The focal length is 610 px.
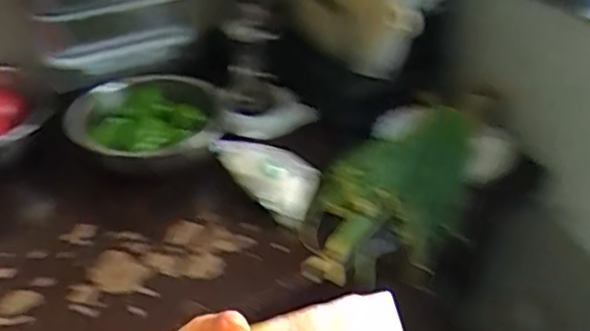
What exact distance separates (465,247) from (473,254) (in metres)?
0.015

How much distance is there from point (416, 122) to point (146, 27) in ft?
1.499

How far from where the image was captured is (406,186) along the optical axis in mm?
782

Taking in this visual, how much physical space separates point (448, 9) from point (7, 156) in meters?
0.696

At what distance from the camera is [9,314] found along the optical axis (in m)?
0.683

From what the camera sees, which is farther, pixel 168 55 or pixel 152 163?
pixel 168 55

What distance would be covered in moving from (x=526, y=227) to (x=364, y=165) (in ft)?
0.908

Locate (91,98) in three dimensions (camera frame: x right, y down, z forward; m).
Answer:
(-0.284, -0.094, 0.852)

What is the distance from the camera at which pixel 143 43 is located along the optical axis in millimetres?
981

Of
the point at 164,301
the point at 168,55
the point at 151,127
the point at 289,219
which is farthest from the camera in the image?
the point at 168,55

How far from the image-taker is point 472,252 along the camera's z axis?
0.791 m

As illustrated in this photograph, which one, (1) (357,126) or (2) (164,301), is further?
(1) (357,126)

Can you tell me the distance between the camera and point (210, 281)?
0.718 m

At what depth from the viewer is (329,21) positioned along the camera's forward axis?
2.850 feet

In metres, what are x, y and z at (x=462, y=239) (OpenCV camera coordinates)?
(0.216, 0.095, 0.785)

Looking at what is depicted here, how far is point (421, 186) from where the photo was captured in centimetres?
78.4

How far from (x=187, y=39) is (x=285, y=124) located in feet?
0.669

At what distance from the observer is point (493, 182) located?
34.54 inches

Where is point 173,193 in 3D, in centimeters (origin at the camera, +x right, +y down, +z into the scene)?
(-15.8, 3.7, 79.3)

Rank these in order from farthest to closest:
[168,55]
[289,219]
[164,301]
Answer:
[168,55] → [289,219] → [164,301]

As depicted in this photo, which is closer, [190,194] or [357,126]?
[190,194]

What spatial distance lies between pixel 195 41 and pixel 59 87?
0.216 m

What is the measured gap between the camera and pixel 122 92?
882 mm
